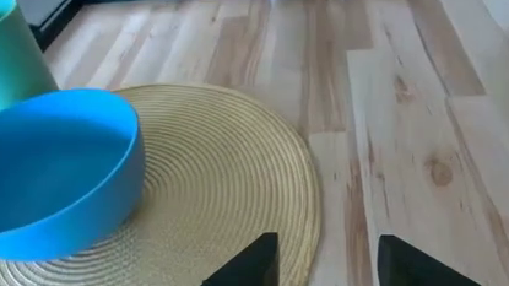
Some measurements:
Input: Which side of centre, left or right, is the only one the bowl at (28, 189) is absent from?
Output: right
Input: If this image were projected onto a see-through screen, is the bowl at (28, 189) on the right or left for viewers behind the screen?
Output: right
